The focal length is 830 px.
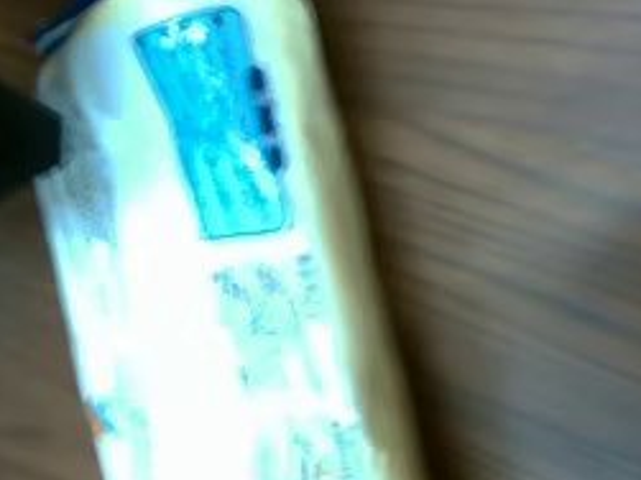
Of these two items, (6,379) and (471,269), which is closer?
(471,269)

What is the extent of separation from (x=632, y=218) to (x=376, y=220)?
7.0 centimetres

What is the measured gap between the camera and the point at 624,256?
0.755 ft

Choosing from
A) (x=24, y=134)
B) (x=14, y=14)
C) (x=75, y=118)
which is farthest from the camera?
(x=14, y=14)

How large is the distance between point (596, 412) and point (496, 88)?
92 mm

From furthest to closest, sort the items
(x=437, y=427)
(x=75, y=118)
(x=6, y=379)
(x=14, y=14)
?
(x=6, y=379) → (x=14, y=14) → (x=437, y=427) → (x=75, y=118)

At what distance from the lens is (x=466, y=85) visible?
241 mm

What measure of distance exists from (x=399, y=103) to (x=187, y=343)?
0.332 feet

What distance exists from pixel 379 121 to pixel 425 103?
0.015 m

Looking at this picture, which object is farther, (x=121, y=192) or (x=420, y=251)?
(x=420, y=251)

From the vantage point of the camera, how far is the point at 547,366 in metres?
0.242

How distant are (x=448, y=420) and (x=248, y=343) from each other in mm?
91

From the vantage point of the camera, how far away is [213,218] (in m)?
0.220

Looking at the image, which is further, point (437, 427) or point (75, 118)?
point (437, 427)

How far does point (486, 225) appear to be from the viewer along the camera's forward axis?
0.244 m

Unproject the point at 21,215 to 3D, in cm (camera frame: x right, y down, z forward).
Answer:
(-12.1, -1.0, 32.3)

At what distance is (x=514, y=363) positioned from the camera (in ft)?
0.806

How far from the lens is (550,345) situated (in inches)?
9.49

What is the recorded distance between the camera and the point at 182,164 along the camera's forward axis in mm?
220

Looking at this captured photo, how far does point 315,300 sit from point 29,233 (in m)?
0.178

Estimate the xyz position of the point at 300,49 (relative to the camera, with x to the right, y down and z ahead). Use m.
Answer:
(-0.006, -0.049, 0.216)

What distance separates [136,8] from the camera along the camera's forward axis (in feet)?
0.703

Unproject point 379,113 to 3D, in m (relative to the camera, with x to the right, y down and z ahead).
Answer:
(0.016, -0.038, 0.253)
